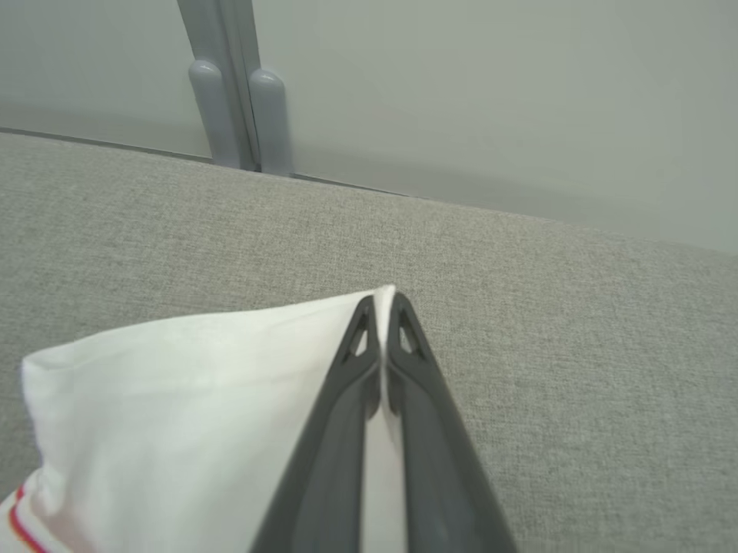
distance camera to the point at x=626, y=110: 39.9 cm
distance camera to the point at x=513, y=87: 39.2 cm
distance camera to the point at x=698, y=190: 48.1 cm
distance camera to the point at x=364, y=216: 20.1 cm
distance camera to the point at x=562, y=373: 16.9 cm
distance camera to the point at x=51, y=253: 15.8 cm
